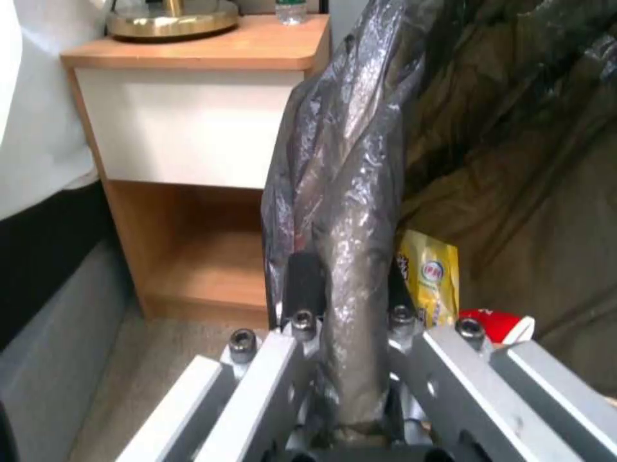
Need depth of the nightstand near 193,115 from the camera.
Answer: Approx. 46.3 cm.
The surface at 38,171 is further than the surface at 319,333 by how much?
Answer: Approx. 30.8 cm.
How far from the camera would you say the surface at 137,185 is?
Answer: Approx. 62.5 cm.
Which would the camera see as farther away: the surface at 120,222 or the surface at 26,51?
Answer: The surface at 120,222.
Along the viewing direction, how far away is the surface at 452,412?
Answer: Approx. 7.9 cm.
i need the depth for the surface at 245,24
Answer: Approx. 58.0 cm.
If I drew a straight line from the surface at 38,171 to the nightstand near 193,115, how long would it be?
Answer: Approx. 20.5 cm.
